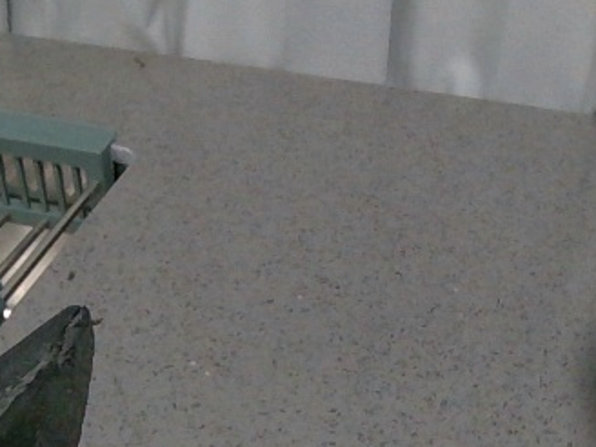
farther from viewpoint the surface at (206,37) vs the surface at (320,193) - The surface at (206,37)
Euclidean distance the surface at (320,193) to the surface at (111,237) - 15.4 centimeters
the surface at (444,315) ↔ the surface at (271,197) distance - 16.6 centimeters
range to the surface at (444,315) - 43.8 centimeters
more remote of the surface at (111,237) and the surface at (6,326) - The surface at (111,237)
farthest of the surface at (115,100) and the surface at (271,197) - The surface at (115,100)
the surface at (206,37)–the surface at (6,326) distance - 38.0 centimeters
